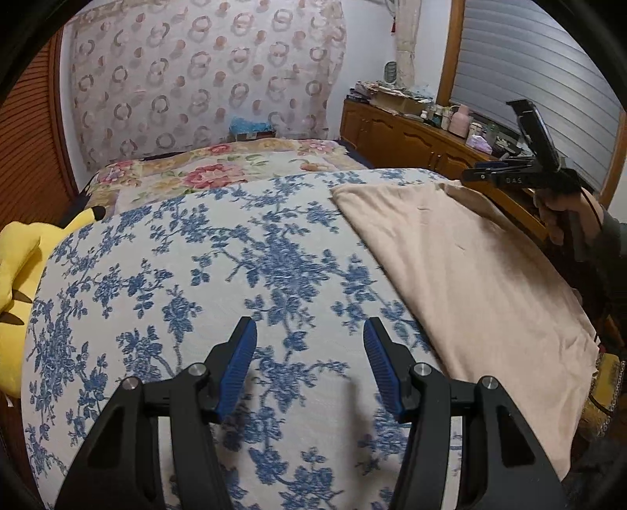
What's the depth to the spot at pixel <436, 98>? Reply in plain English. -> Looks like 4.6 feet.
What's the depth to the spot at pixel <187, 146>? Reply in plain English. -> Looks like 5.2 feet.
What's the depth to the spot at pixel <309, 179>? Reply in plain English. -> Looks like 1.1 feet.
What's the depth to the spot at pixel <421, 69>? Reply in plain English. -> Looks like 4.6 feet.
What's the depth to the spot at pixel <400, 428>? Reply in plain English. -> Looks like 0.4 feet.
